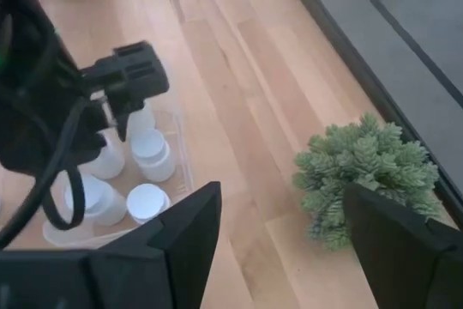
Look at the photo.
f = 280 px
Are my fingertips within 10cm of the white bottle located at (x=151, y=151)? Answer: nope
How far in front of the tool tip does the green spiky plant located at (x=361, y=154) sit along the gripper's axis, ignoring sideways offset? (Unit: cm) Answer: about 13.5cm
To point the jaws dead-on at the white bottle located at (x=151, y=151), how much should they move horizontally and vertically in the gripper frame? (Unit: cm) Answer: 12.6cm left, 5.0cm down
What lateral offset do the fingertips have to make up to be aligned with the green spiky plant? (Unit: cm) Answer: 8.3cm right
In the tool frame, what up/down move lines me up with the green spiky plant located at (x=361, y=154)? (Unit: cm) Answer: 3.2cm down
